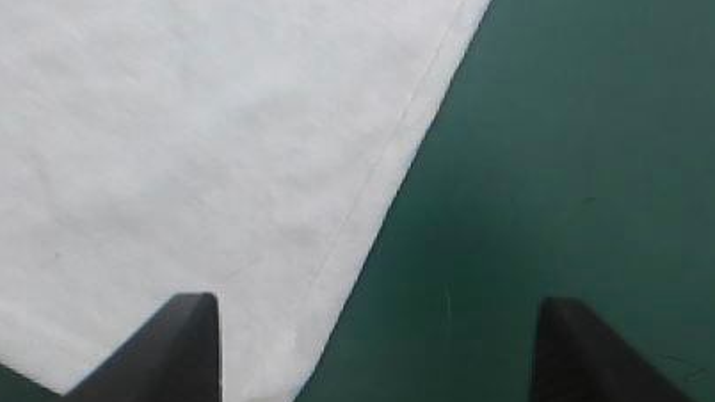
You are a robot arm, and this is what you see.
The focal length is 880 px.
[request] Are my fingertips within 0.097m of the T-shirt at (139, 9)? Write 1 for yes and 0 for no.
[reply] 0
